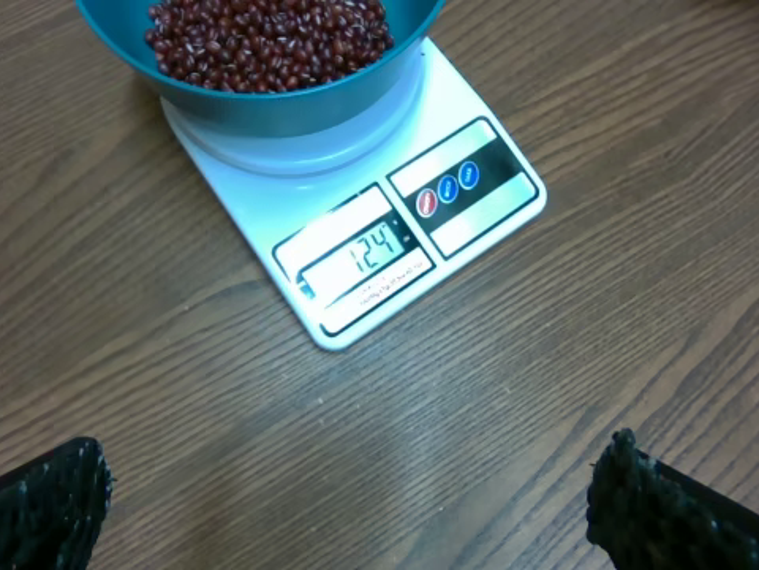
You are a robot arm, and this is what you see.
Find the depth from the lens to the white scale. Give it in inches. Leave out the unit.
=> 10.7
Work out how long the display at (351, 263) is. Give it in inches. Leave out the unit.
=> 2.1
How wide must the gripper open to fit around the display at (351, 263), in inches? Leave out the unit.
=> 0.8
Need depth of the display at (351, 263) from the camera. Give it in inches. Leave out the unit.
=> 10.5
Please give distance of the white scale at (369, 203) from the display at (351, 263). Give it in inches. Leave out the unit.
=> 1.3
